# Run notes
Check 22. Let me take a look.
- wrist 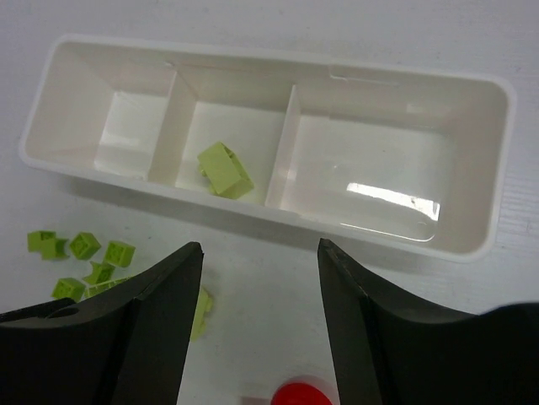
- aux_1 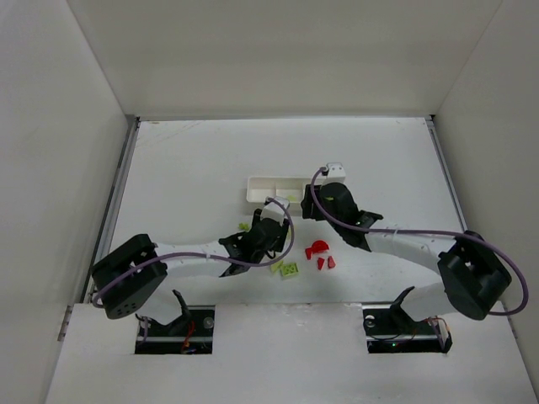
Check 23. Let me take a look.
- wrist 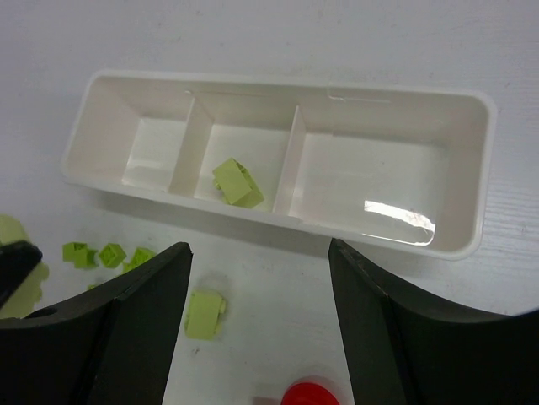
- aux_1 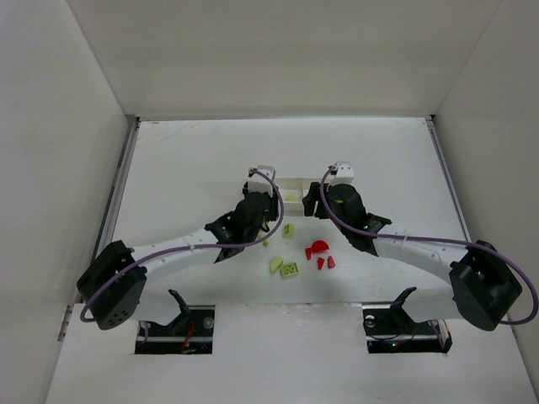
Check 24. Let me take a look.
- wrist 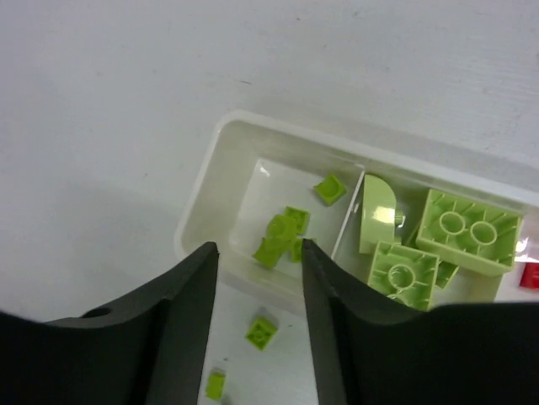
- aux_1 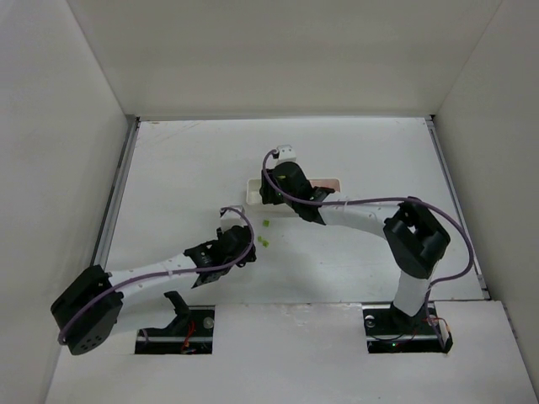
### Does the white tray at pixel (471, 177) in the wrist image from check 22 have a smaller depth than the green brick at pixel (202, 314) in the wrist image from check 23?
yes

